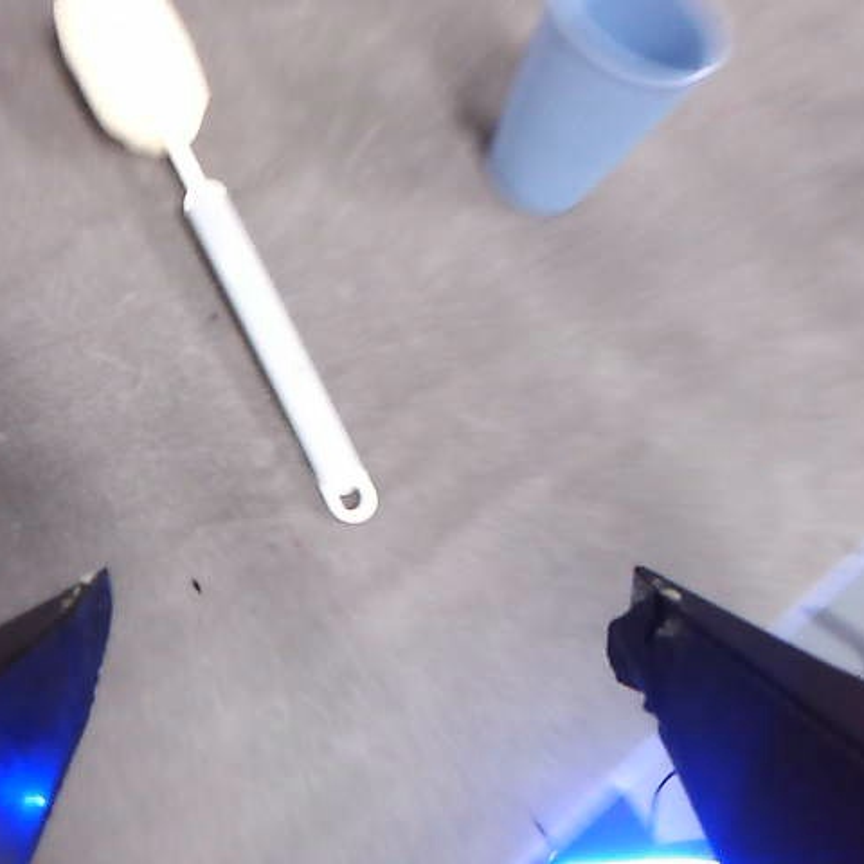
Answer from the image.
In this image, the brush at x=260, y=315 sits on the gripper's left.
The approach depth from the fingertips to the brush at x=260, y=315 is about 245mm.
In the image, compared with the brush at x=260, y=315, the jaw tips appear lower.
